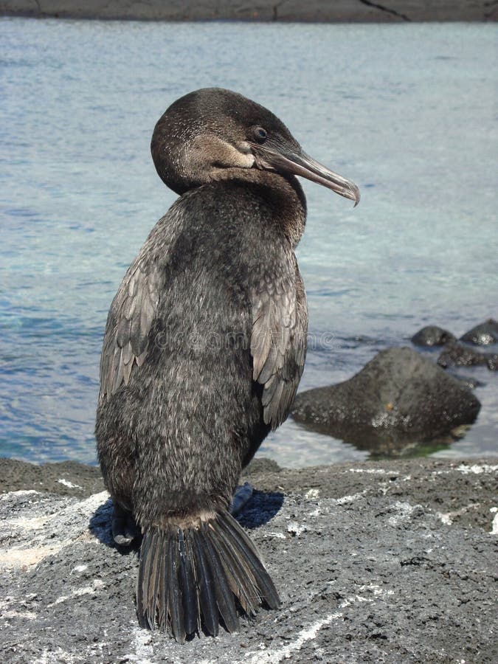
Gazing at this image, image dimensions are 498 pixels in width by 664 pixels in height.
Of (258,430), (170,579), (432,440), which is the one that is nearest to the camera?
(170,579)

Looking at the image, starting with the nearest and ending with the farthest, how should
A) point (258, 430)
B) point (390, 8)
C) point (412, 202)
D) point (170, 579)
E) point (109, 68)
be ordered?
point (170, 579) < point (258, 430) < point (412, 202) < point (109, 68) < point (390, 8)

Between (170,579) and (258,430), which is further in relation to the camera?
(258,430)

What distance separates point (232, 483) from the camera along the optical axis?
3.08 meters

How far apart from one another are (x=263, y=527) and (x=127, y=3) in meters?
22.3

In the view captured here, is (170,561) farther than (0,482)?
No

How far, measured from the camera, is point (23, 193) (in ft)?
38.3

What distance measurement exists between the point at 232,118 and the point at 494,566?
1.84m

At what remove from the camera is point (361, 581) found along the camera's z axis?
10.2ft

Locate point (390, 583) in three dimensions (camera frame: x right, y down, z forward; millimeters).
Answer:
(459, 815, 3104)

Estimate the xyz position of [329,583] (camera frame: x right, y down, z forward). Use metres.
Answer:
(0.26, 0.81, 3.07)

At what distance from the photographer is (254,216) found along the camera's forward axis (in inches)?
133

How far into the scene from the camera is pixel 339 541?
339 centimetres

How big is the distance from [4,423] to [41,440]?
400 millimetres

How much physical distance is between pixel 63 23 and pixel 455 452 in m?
19.6

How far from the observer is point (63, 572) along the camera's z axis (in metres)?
3.17

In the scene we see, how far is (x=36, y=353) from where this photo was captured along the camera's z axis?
7855 millimetres

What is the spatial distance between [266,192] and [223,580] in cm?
146

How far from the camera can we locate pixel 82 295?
29.1 ft

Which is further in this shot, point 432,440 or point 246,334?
point 432,440

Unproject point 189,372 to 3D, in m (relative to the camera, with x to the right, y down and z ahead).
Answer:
(-0.19, 0.13, 3.04)

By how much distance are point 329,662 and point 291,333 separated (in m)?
1.10

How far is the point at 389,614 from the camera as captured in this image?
9.57ft
